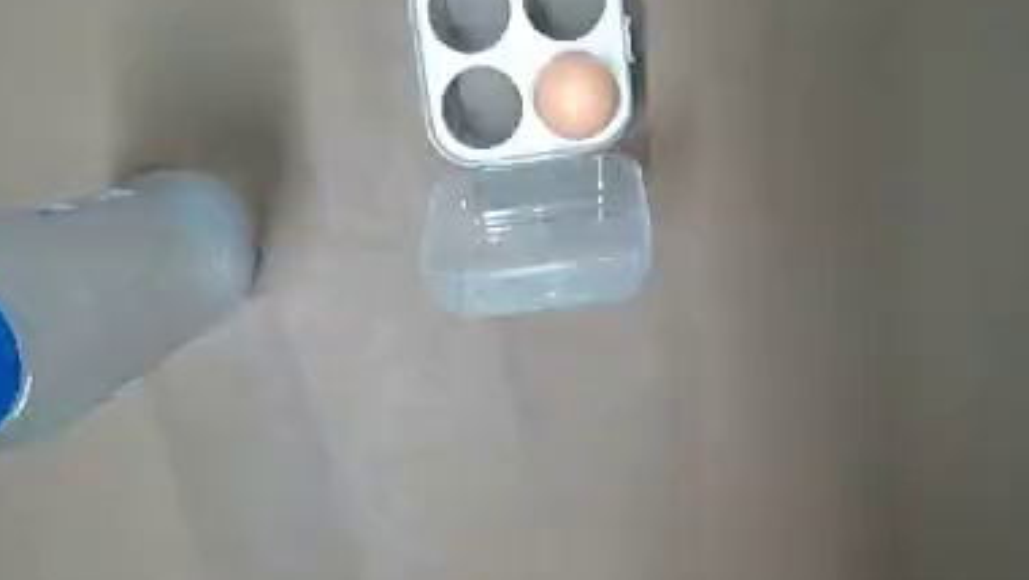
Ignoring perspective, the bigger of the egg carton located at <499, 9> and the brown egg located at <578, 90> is the egg carton.
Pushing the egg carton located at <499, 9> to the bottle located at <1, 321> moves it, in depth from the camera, closer
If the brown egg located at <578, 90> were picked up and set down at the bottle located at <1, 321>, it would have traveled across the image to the left.
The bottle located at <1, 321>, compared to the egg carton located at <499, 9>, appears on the left side in the image.
